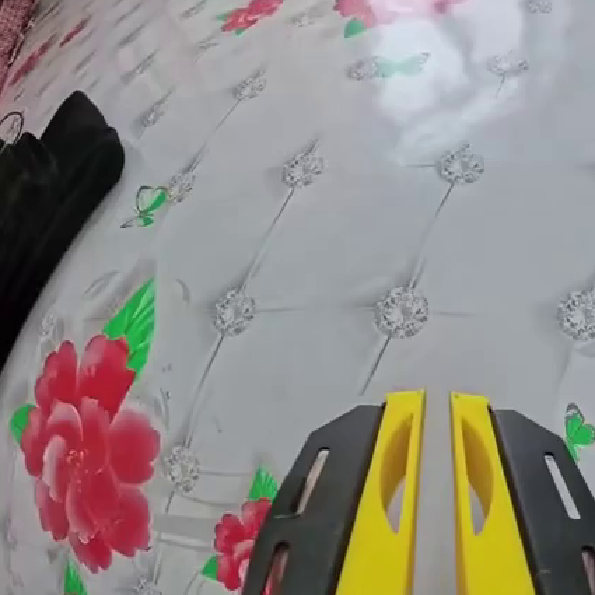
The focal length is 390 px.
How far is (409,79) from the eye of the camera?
1.109 feet

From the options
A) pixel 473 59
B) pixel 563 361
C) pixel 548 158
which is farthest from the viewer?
pixel 473 59

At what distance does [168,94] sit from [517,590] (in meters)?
0.564

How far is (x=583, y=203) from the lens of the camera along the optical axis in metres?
0.238

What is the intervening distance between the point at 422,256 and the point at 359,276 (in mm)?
46

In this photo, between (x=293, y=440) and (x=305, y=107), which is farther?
(x=305, y=107)

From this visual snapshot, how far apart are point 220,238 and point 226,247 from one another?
0.45 inches

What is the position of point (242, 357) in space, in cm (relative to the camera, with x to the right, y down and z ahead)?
(-4.1, 4.3, 29.8)

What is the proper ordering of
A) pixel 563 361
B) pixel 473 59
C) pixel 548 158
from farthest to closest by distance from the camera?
pixel 473 59
pixel 548 158
pixel 563 361

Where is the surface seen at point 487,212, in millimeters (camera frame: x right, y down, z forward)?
(131, -67, 263)

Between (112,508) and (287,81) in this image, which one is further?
(287,81)

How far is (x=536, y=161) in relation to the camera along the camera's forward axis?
0.263 meters

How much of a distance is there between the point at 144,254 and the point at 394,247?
0.771 ft

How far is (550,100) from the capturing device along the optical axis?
0.279 meters

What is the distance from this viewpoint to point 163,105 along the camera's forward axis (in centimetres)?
46.9

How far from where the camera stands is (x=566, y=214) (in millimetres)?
240

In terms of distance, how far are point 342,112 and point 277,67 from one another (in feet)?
0.401

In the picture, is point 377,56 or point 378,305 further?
point 377,56

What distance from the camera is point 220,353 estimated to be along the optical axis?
1.008 ft

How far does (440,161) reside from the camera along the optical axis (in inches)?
11.51

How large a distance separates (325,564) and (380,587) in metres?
0.012

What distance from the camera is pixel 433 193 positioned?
0.932ft

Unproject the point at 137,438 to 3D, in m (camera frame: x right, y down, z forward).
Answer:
(-0.141, 0.108, 0.319)
